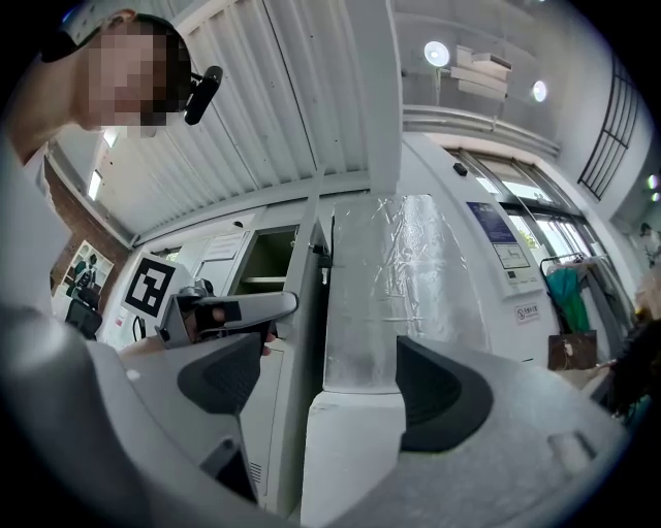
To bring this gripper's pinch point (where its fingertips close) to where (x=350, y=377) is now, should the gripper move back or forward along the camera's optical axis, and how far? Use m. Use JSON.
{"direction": "forward", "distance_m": 0.198}

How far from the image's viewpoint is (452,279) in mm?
366

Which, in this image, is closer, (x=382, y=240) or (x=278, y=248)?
(x=382, y=240)

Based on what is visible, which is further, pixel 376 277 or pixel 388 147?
pixel 388 147

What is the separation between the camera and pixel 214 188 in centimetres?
159.9

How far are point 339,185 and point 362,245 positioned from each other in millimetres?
1067

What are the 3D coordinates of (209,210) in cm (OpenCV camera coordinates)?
(-155.8, -65.6, 172.5)

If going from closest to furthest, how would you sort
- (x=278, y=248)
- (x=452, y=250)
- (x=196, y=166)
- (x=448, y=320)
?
(x=448, y=320), (x=452, y=250), (x=278, y=248), (x=196, y=166)

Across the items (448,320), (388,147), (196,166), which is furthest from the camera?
(196,166)

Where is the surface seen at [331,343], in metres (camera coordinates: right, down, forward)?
(0.009, 0.206, 0.358)

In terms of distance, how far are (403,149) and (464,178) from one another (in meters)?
1.005

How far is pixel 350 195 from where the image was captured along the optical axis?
1.387 metres

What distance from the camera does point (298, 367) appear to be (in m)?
0.333

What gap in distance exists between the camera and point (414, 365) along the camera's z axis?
6.1cm

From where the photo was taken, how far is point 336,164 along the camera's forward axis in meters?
1.362

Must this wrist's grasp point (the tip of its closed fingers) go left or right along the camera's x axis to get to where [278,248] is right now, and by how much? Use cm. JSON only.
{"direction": "left", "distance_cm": 22.4}

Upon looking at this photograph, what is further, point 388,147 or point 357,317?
point 388,147

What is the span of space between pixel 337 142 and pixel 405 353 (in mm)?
1557

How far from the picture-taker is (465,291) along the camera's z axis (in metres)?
0.340

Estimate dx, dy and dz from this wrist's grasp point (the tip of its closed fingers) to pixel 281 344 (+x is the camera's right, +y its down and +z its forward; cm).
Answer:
(-10.7, 15.8, 24.6)

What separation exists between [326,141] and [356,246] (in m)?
1.219

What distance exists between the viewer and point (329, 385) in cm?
30.5

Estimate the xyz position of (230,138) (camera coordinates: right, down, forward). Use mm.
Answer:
(-919, -1165, 1121)

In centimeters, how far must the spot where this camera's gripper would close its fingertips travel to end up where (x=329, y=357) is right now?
29.6

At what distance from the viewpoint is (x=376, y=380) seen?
0.291m

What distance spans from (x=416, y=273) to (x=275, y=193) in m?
1.534

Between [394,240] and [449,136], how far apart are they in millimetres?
3554
